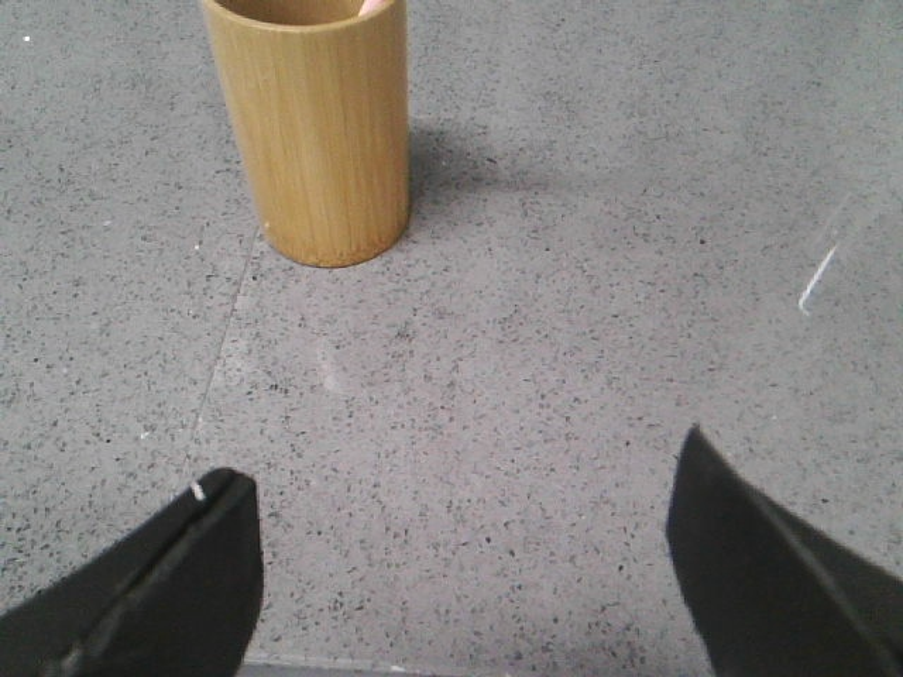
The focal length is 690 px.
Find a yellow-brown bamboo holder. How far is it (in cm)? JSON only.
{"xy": [312, 71], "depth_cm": 26.2}
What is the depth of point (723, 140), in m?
0.421
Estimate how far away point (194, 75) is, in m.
0.450
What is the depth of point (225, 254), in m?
0.359
